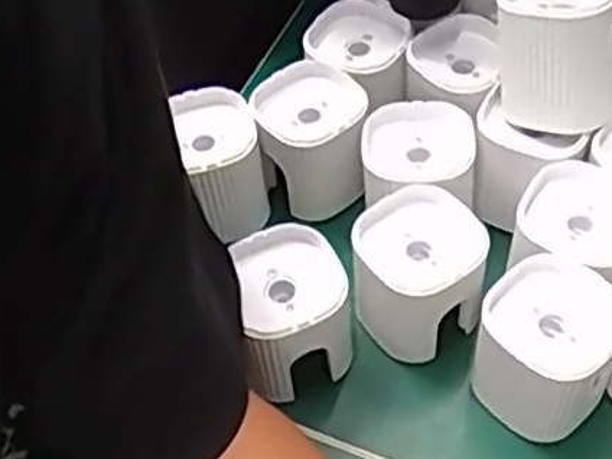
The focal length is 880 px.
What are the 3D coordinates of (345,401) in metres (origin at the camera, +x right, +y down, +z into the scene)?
(0.019, 0.081, 0.414)

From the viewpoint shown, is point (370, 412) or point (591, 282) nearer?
point (591, 282)

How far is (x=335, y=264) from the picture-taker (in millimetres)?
393

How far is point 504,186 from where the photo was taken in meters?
0.435

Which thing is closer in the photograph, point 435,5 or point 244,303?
point 244,303

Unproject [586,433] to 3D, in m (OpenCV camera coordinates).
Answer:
(0.128, 0.093, 0.401)

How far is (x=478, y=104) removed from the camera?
446 mm

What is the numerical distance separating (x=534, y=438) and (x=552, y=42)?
18.0 cm

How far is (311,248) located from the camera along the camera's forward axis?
398mm

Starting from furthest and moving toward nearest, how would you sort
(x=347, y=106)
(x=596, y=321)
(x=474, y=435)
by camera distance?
(x=347, y=106) > (x=474, y=435) > (x=596, y=321)

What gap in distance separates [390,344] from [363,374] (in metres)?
0.020

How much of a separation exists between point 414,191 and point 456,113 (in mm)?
56

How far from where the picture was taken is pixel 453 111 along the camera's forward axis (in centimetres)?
43.9

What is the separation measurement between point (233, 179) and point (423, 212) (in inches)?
4.24

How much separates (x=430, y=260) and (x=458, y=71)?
0.415ft

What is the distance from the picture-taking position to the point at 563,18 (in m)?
0.387

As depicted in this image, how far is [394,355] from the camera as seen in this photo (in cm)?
42.7

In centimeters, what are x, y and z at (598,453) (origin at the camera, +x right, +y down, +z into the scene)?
(13.2, 10.1, 39.5)

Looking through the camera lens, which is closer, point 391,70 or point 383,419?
point 383,419

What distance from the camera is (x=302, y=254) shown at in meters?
0.398

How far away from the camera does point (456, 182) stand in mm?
418

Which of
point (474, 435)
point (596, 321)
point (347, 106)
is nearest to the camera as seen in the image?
point (596, 321)

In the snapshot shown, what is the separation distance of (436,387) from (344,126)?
135 mm
